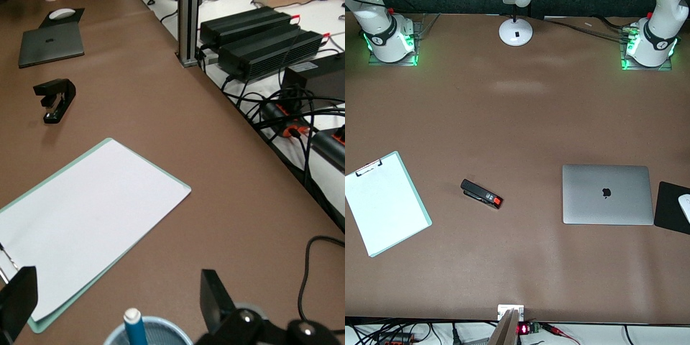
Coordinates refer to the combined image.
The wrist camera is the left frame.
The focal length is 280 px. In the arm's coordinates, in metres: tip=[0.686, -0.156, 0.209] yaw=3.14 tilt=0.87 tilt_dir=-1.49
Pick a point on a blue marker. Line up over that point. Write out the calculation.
Blue marker: pixel (133, 330)
Where the gripper would land: (136, 314)
Gap right in the picture ~ -0.003 m
Gap up in the picture ~ -0.010 m
Picture right, in the arm's axes = (cos(yaw), sin(yaw)) = (cos(3.14), sin(3.14)) = (-1.000, 0.002)
Picture up, in the arm's axes = (-sin(yaw), cos(yaw)) = (-0.002, -1.000)
Move = gap right * picture right + gap up * picture up = -0.003 * (-1.000, 0.002) + (-0.010) * (-0.002, -1.000) = (0.003, 0.010) m
New position = tip + move = (0.686, -0.156) + (0.003, 0.010) = (0.689, -0.146) m
Length of the move = sqrt(0.003**2 + 0.010**2) = 0.010 m
Lined up before the move (within 0.02 m)? 0.010 < 0.02, so yes
